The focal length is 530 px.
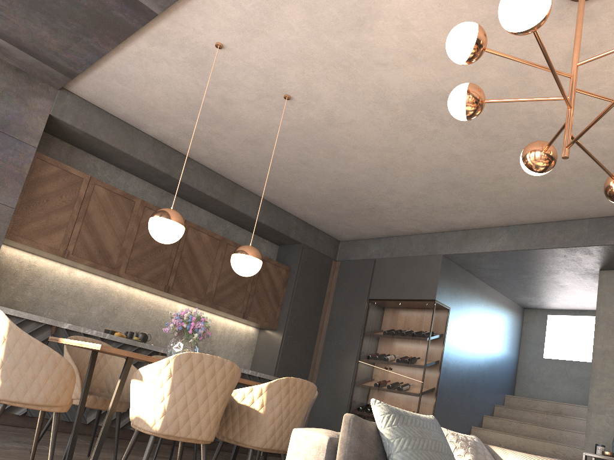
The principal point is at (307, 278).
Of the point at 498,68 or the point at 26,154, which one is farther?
the point at 26,154

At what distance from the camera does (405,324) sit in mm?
6428

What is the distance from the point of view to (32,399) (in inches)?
106

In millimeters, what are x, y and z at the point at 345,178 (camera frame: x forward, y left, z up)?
(5574, -407, 1057)

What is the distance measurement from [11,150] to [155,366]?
10.1ft

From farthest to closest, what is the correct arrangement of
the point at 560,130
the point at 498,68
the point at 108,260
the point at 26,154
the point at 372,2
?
the point at 108,260
the point at 26,154
the point at 498,68
the point at 372,2
the point at 560,130

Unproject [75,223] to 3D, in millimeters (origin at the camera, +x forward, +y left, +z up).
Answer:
(5150, 2248, 539)

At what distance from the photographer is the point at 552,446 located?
604cm

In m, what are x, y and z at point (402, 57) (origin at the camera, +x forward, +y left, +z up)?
(3.57, -0.64, 1.49)

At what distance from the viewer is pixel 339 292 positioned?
7.32 meters

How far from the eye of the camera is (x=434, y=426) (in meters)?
2.61

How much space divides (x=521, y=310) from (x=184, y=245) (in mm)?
5022

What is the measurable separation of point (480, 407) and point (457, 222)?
255 cm

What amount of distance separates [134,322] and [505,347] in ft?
16.4

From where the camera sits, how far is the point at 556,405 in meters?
6.94

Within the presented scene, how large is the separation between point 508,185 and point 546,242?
94 cm

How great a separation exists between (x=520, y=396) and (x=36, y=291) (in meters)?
6.17

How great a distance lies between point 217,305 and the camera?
6.30 meters

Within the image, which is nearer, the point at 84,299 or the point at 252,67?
the point at 252,67

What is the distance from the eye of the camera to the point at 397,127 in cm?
441

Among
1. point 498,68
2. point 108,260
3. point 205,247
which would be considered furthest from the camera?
point 205,247

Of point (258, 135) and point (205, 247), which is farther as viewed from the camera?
point (205, 247)

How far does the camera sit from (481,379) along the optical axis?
6.98 metres
